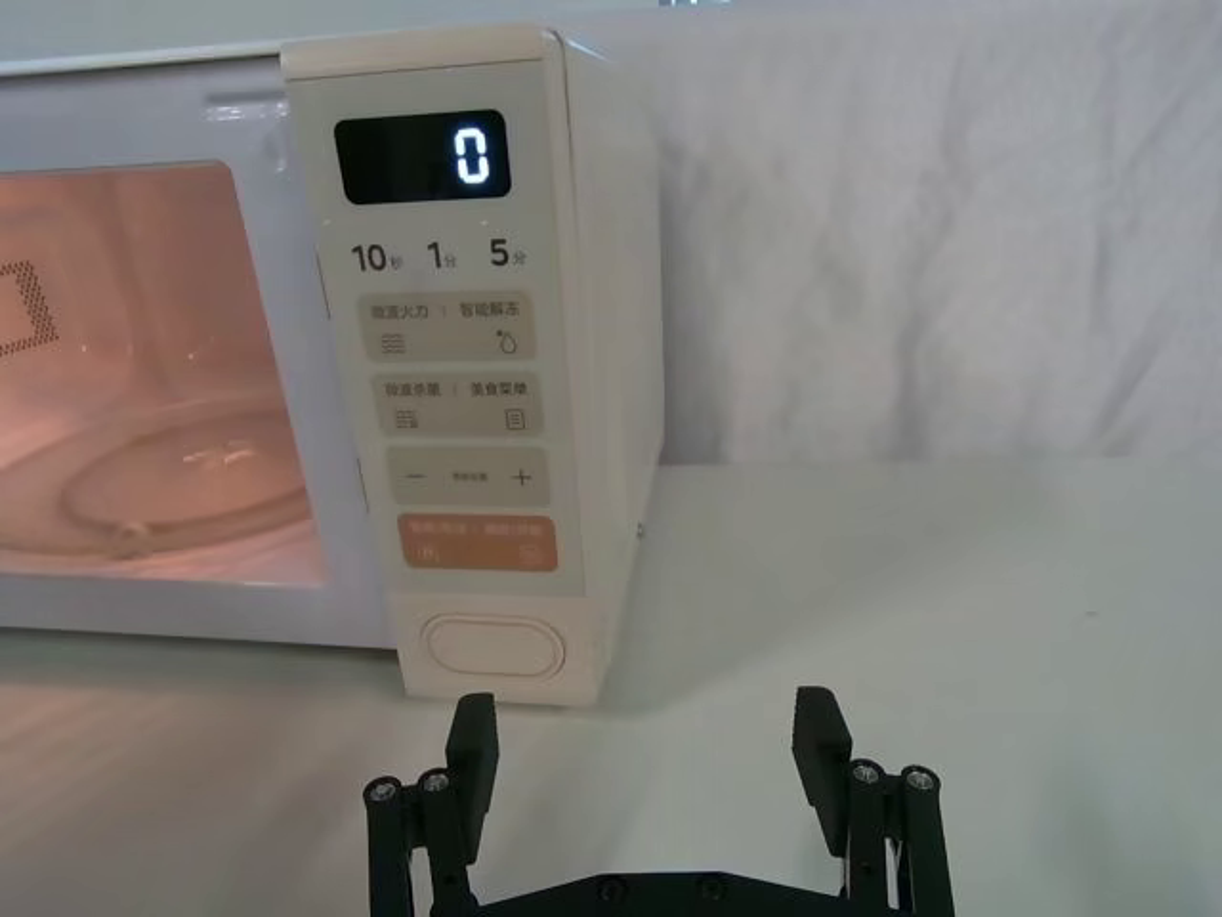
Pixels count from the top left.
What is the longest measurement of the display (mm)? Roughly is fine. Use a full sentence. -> The actual length of the display is close to 51mm.
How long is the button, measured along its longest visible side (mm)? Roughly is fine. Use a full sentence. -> Along its longest axis, the button measures 56mm.
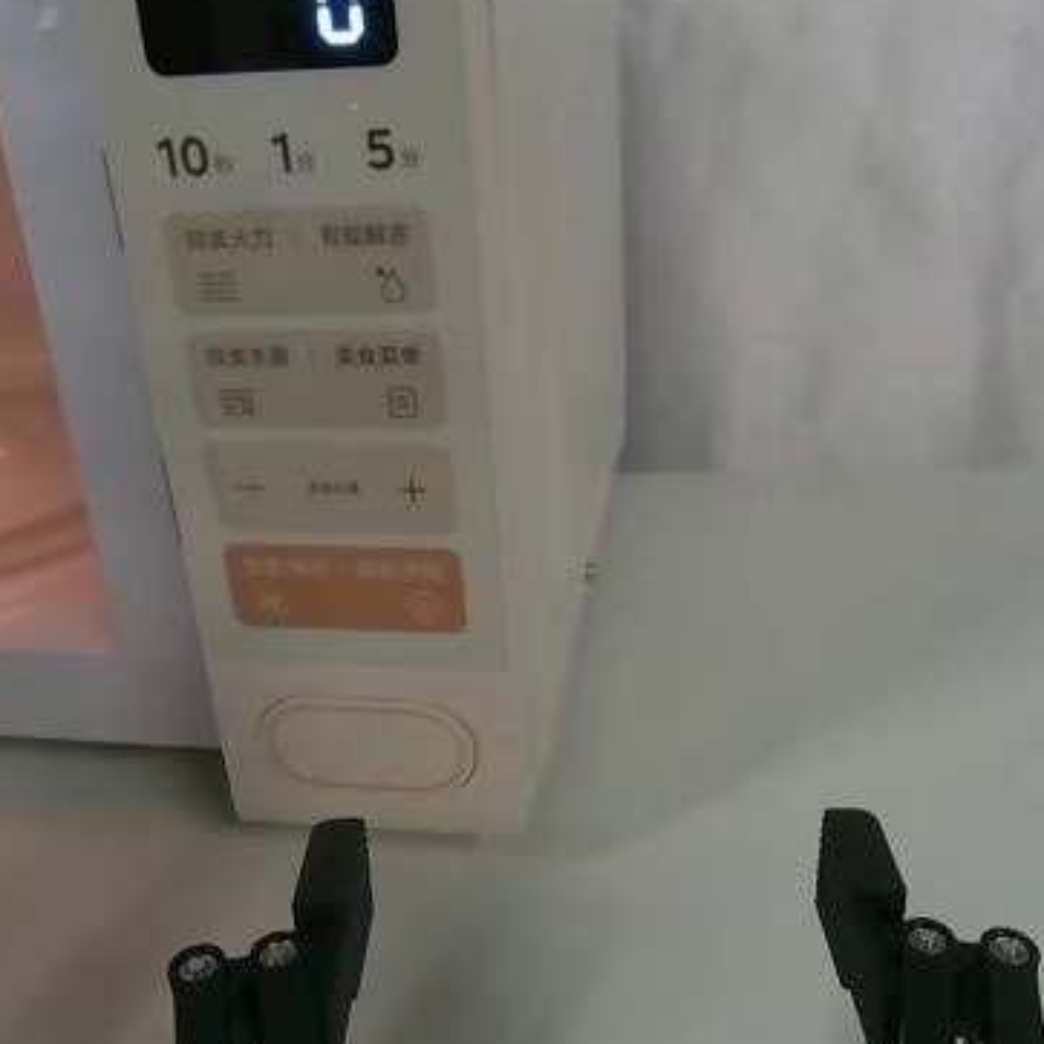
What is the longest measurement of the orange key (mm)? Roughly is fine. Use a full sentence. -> The actual length of the orange key is close to 57mm.
